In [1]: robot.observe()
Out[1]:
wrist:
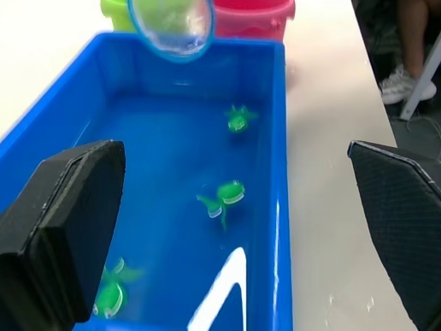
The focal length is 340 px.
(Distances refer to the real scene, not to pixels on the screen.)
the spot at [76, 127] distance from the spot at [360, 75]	14.1 inches
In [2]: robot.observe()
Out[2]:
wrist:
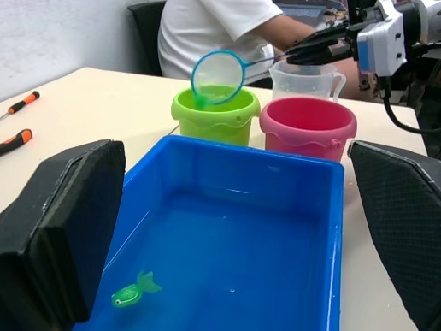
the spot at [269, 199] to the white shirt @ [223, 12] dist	28.4 inches
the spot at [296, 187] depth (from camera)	13.5 inches
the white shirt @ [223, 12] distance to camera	36.1 inches
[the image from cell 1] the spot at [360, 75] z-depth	17.6 inches
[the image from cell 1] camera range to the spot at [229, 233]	9.8 inches
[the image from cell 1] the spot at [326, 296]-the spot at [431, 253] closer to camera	The spot at [431, 253]
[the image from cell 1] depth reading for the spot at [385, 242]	3.2 inches
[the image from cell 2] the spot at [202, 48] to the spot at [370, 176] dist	38.1 inches
